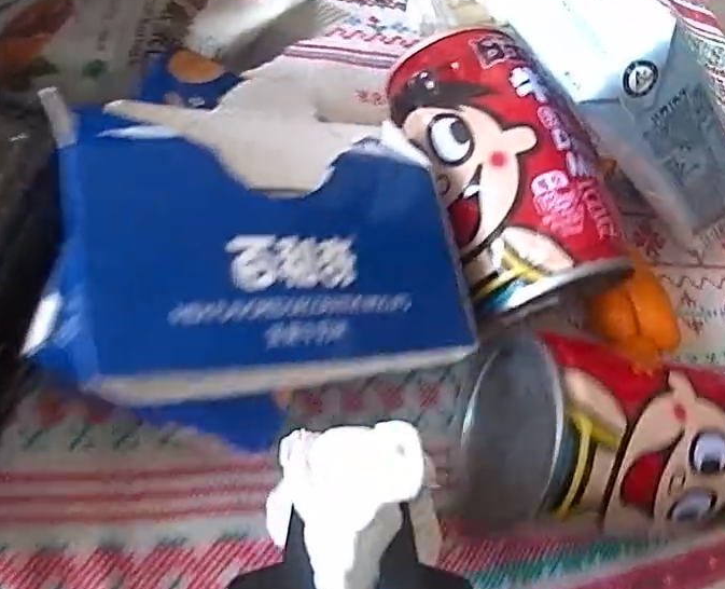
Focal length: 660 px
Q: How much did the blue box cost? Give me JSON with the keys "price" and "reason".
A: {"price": null, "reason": "The photo doesn't show what it cost, so I can't tell."}
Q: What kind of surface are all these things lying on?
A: A patterned cloth
Q: Are the camera and the pale blue carton at pixel (659, 103) separated by more than 5 in? Write 1 for yes and 0 for no.
A: 1
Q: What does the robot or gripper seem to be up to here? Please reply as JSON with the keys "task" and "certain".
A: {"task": "possibly picking up or sorting used packaging and cans", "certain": false}
